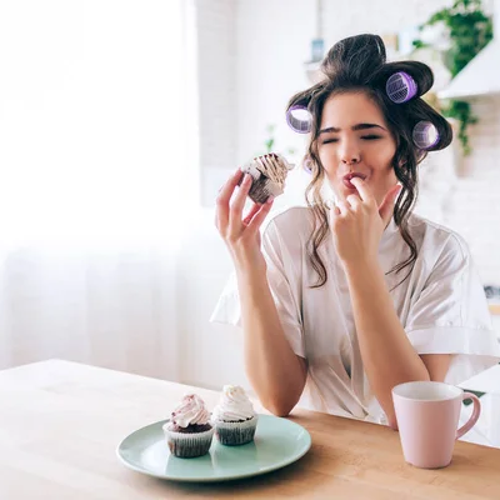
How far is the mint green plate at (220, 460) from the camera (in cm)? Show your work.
Endpoints: (117, 453), (312, 443)
Actual span ≈ 29.9 cm
Apparent span = √((312 - 117)² + (453 - 443)²) = 195 px
Focal length ≈ 680 px
Depth = focal length · actual span / apparent span = 680 · 29.9 / 195 = 104.3 cm
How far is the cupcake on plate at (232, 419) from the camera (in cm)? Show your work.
Endpoints: (234, 385), (234, 446)
Actual span ≈ 9.9 cm
Apparent span = 446 - 385 = 61 px
Depth = focal length · actual span / apparent span = 680 · 9.9 / 61 = 110.4 cm
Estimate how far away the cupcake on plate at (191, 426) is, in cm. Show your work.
Endpoints: (188, 394), (188, 458)
Actual span ≈ 10.0 cm
Apparent span = 458 - 394 = 64 px
Depth = focal length · actual span / apparent span = 680 · 10.0 / 64 = 106.2 cm
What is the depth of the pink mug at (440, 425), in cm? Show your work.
Endpoints: (393, 407), (481, 407)
Actual span ≈ 13.0 cm
Apparent span = 481 - 393 = 88 px
Depth = focal length · actual span / apparent span = 680 · 13.0 / 88 = 100.5 cm
